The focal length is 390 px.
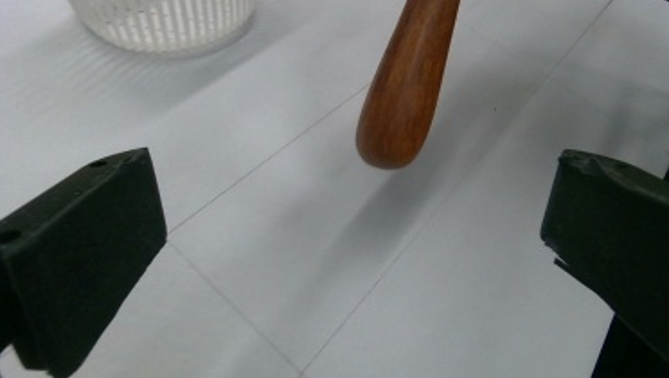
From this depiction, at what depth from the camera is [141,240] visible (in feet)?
0.262

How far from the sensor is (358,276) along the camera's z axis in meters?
0.200

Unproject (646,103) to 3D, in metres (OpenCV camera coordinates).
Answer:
(0.263, -0.072, 0.334)

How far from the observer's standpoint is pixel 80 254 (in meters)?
0.063

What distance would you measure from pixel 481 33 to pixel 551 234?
0.306m

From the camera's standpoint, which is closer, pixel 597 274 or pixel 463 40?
pixel 597 274

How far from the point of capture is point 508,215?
0.788 ft

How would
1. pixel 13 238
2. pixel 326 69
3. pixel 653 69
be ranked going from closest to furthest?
1. pixel 13 238
2. pixel 326 69
3. pixel 653 69

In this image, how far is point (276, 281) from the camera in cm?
19.0

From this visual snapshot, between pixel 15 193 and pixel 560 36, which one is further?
pixel 560 36

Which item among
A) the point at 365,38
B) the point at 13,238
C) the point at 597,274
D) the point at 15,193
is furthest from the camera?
the point at 365,38

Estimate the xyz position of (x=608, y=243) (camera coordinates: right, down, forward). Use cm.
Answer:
(5.2, 1.0, 7.5)

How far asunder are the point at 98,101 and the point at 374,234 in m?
0.180

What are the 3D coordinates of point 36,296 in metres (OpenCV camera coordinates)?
(-0.044, 0.016, 0.055)

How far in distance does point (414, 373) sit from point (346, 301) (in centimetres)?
4.5

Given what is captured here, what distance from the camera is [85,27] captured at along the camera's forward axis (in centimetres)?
25.8

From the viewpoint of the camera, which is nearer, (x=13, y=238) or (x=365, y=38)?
(x=13, y=238)

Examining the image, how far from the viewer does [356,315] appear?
0.188 metres

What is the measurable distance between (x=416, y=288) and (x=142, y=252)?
0.498 ft

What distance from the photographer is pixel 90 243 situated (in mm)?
66

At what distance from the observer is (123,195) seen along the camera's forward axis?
0.243ft

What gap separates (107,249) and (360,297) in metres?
0.142
